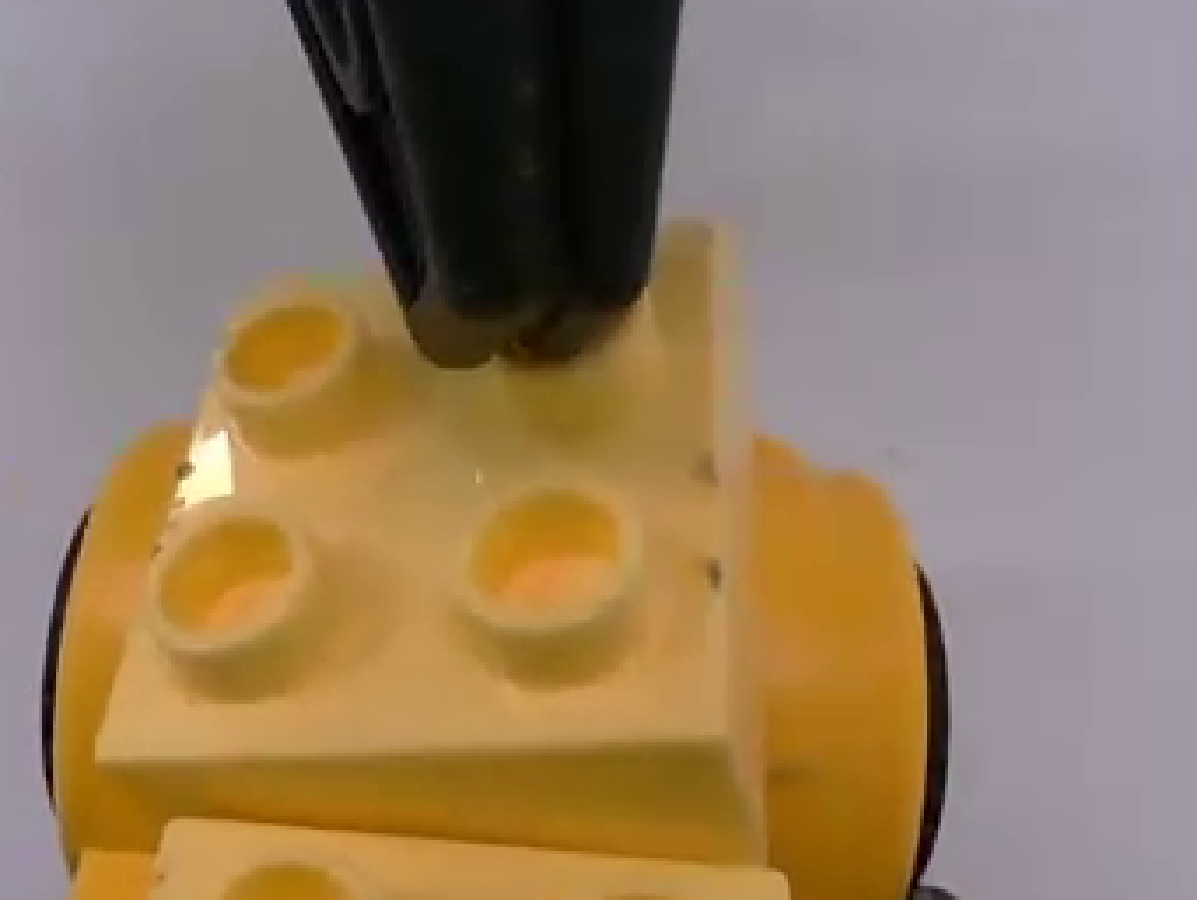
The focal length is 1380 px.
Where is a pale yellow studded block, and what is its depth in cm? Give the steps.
Position in the image: (439, 611)
Edge pixels: (155, 561), (743, 541)
Size in pixels = sqrt((743 - 155)^2 + (561 - 541)^2) = 588 px
Actual size ≈ 3.3 cm
Depth = focal length * actual size / size in pixels = 1380 * 3.3 / 588 = 7.7 cm
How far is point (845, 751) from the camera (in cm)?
8.3
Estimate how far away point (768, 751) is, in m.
0.083
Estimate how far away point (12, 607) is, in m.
0.127
